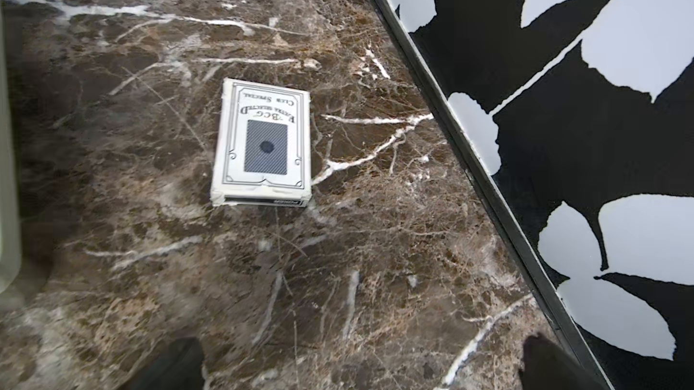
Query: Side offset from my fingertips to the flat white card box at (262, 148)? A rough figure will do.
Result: Left by 68 mm
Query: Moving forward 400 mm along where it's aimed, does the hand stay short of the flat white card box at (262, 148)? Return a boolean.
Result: False
